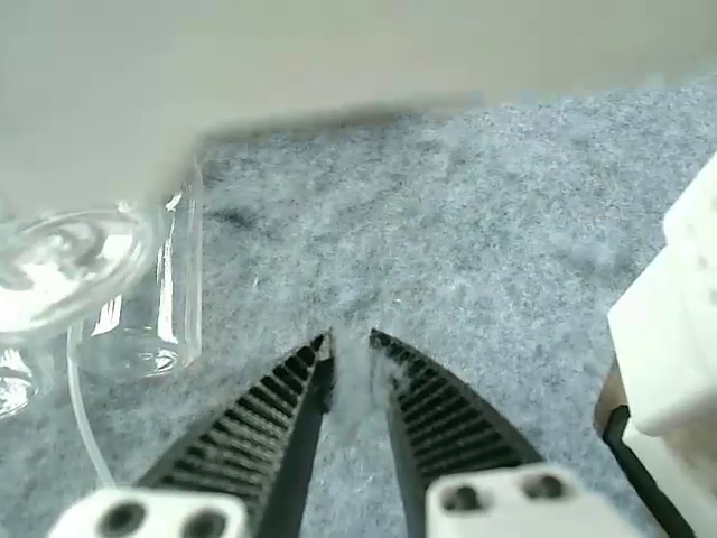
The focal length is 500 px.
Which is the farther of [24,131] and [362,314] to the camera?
[24,131]

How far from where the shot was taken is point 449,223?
0.745 feet

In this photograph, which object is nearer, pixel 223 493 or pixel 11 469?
pixel 223 493

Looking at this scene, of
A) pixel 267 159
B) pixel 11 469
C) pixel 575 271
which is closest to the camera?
pixel 11 469

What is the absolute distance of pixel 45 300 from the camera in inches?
8.14

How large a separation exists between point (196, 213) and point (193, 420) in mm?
97

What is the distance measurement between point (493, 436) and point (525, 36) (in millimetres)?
280

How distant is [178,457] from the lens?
89 millimetres

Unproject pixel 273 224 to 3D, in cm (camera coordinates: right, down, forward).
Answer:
(-3.8, -1.9, 23.0)

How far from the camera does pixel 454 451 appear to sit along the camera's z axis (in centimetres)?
9.1

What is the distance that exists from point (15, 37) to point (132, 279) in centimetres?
21.8

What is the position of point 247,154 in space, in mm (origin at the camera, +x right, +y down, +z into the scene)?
(-56, -57, 255)

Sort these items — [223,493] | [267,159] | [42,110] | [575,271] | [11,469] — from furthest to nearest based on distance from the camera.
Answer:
1. [42,110]
2. [267,159]
3. [575,271]
4. [11,469]
5. [223,493]

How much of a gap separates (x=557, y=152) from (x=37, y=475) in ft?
0.83

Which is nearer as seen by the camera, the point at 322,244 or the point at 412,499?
the point at 412,499

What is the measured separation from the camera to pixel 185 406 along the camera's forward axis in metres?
0.18

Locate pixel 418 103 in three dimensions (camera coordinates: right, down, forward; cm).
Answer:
(3.3, -8.8, 27.2)

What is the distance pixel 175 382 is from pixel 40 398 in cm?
4.9

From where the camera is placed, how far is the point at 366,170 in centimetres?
24.7

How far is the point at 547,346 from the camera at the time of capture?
192 mm

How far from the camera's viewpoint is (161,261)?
0.723ft

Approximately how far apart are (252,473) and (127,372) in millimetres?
127

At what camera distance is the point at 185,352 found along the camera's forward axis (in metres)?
0.20
